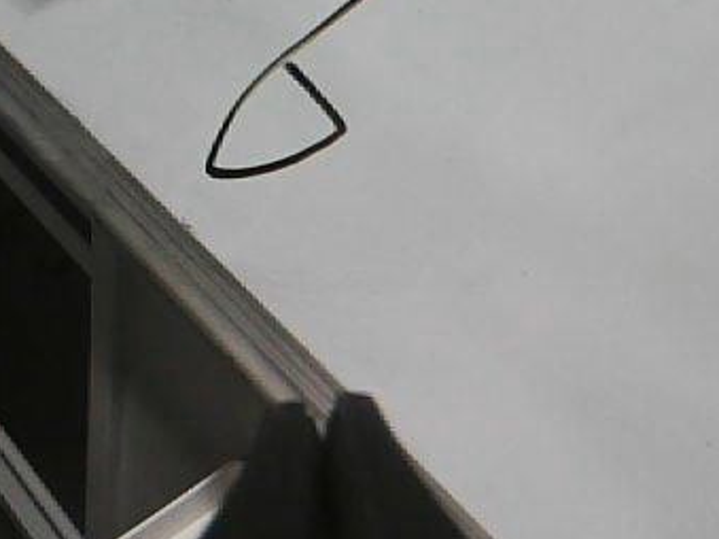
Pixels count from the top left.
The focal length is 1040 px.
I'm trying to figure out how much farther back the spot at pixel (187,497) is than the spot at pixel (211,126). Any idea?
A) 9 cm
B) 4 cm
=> A
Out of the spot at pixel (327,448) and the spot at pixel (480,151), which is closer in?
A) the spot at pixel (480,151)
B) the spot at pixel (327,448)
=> B
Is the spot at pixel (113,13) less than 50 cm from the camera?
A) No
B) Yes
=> B
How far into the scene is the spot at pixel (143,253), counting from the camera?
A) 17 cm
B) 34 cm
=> B
